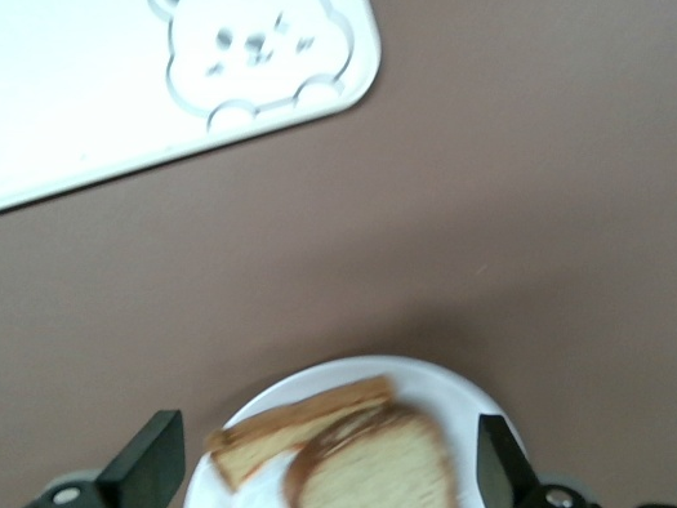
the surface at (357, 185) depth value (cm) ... 33
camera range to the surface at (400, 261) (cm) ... 34
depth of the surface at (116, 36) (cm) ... 30
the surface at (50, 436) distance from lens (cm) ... 34
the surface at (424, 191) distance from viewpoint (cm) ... 33
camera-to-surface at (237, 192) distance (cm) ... 32
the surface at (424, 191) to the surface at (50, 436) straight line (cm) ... 29
